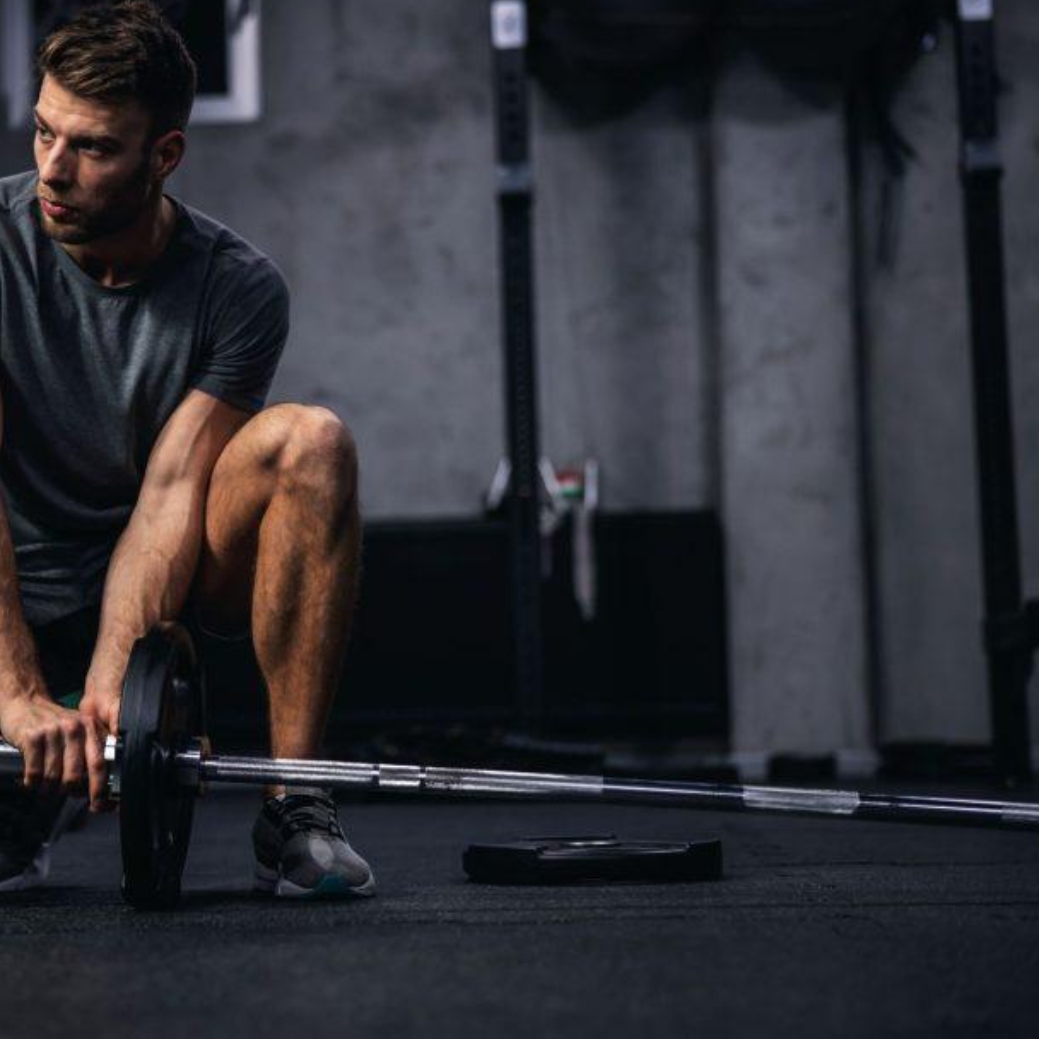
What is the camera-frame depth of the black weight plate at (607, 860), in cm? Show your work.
Opposite edges: (461, 860), (722, 860)
Physical size parallel to the image plane ≈ 30.0 cm
Size in pixels = 722 - 461 = 261 px
Focal length ≈ 1870 px
Distance from the camera = focal length × physical size / size in pixels = 1870 × 30.0 / 261 = 214.9 cm
